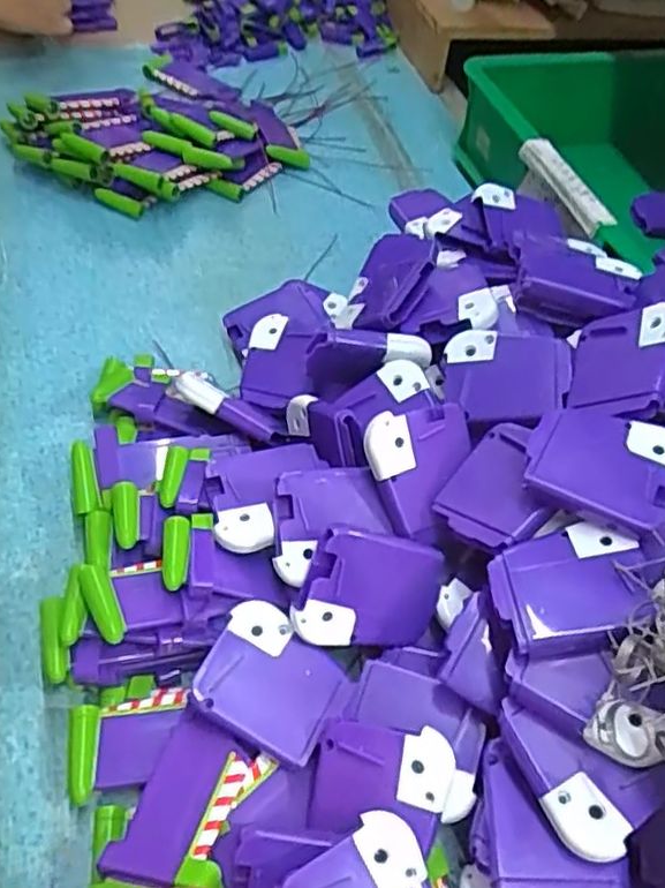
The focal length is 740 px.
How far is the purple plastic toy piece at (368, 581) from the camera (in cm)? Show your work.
Endpoints: (301, 587), (441, 587)
Real size: about 6.1 cm
Size in the image = 441 - 301 = 140 px
Distance from the camera = focal length * real size / size in the image = 740 * 6.1 / 140 = 32.2 cm
